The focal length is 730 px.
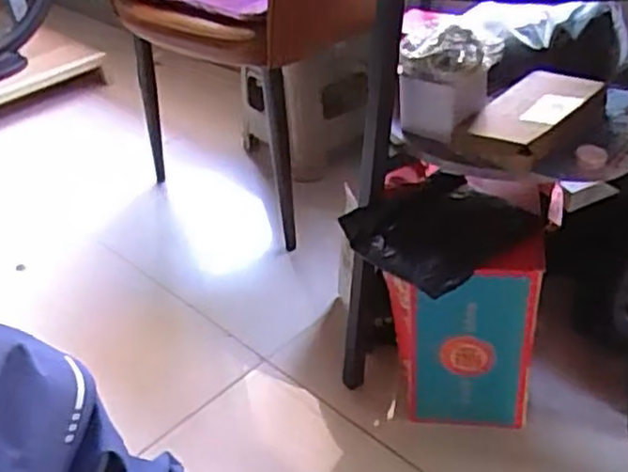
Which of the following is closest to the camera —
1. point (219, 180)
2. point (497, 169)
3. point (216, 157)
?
point (497, 169)

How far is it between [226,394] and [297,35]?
1.993 feet

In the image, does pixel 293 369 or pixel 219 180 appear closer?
pixel 293 369

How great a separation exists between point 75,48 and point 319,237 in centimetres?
117.5

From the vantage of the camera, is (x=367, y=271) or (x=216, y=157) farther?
(x=216, y=157)

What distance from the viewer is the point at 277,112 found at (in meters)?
1.588

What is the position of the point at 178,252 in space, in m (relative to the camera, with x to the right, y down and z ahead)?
(-0.320, 0.039, 1.738)

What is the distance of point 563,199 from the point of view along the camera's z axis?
1114mm

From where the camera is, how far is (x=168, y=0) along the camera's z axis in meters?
1.368

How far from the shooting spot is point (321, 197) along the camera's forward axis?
157.1 cm

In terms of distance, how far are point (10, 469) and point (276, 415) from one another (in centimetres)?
88.1

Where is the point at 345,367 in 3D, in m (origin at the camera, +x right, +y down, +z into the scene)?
(0.052, 0.212, 1.187)

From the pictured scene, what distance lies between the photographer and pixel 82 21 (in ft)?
8.213

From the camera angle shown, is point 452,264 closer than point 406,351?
Yes

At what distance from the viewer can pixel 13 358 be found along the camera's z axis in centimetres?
34.8

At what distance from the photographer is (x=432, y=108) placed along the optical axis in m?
0.910

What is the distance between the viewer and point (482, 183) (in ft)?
3.372

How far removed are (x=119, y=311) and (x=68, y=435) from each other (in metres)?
1.020

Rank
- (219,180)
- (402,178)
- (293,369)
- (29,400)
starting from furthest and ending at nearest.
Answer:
(219,180)
(293,369)
(402,178)
(29,400)

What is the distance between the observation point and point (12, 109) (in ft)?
6.679

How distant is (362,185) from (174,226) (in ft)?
1.506

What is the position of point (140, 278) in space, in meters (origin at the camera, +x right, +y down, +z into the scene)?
(-0.330, 0.081, 1.397)

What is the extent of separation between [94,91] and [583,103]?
1.552m
